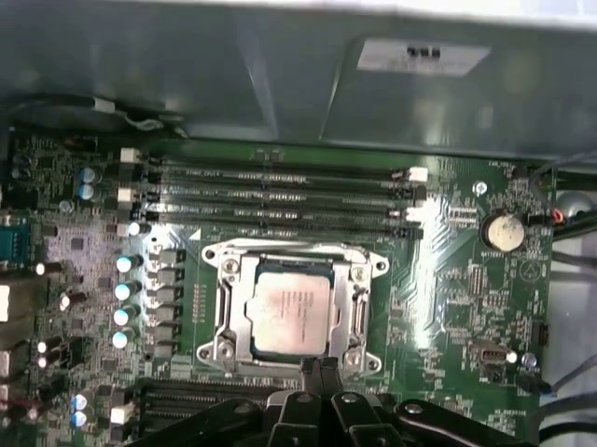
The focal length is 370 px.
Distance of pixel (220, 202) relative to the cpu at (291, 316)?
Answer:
about 73 millimeters
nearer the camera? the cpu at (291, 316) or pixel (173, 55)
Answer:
pixel (173, 55)
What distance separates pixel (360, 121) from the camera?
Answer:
about 158 millimeters
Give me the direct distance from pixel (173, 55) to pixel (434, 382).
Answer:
about 206 millimeters
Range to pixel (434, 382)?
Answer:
about 209 millimeters
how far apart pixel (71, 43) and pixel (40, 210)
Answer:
about 137 millimeters
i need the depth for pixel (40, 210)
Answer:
about 206 millimeters
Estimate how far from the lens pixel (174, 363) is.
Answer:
about 208 millimeters
